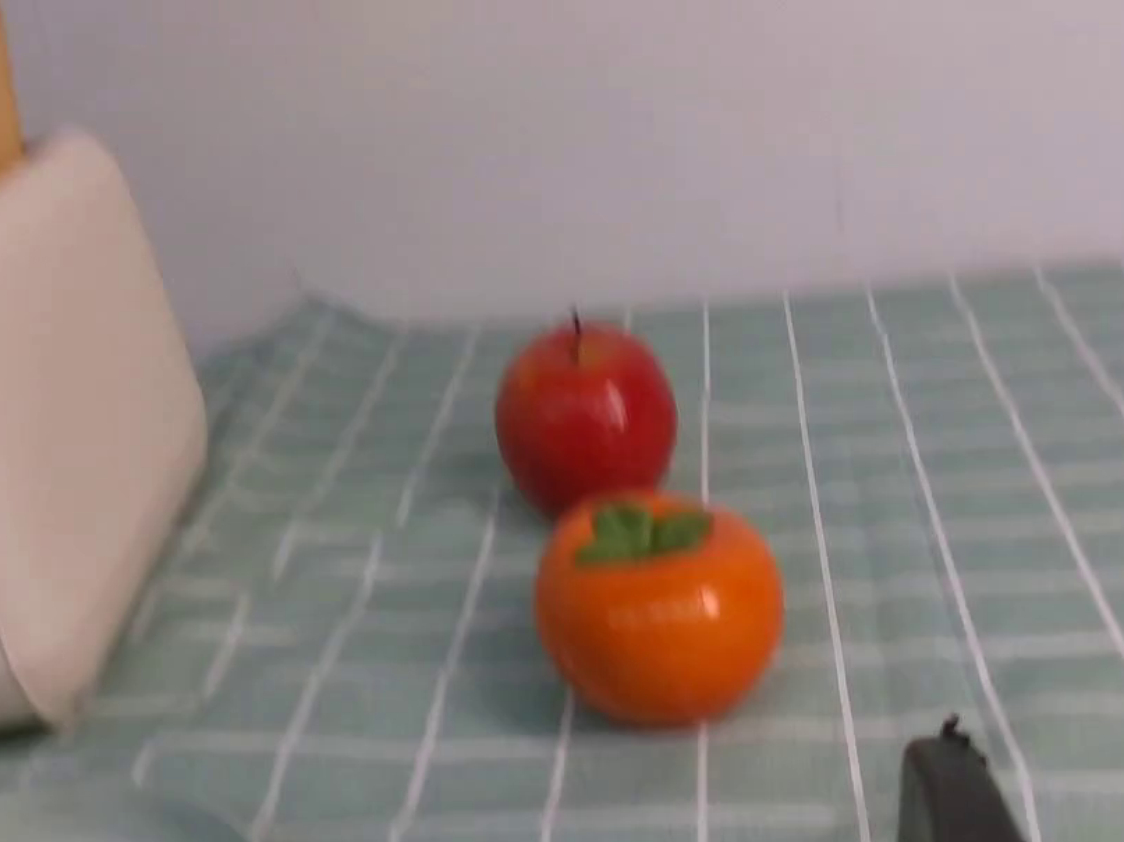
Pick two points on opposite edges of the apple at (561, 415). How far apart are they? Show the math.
Real span ≈ 7.7 cm
Edge pixels: (495, 436), (669, 384)
Span in the image = sqrt((669 - 495)^2 + (436 - 384)^2) = 182 px
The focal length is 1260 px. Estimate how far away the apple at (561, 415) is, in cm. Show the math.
Distance = focal length * real span / span in the image = 1260 * 7.7 / 182 = 53.3 cm
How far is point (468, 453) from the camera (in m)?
0.640
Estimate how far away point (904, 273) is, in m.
0.777
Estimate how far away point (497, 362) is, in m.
0.747
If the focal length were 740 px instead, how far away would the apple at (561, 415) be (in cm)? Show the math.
Distance = focal length * real span / span in the image = 740 * 7.7 / 182 = 31.3 cm
